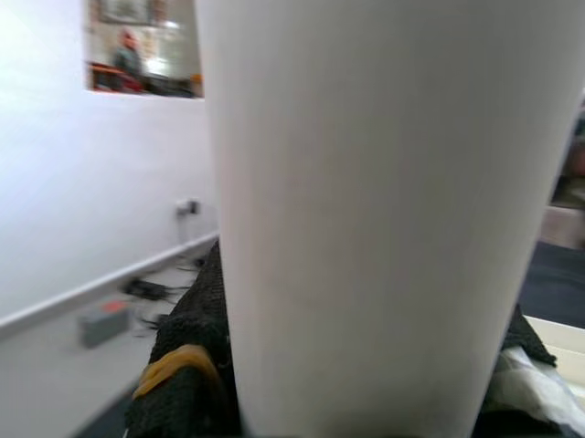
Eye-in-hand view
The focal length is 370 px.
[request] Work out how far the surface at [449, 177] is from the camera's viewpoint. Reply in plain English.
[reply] The range from the camera to the surface at [449, 177] is 6.2 centimetres.
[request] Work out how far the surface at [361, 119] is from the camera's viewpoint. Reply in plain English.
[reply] The range from the camera to the surface at [361, 119] is 6.2 centimetres.
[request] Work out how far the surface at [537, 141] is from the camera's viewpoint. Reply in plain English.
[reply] The range from the camera to the surface at [537, 141] is 6.2 centimetres.
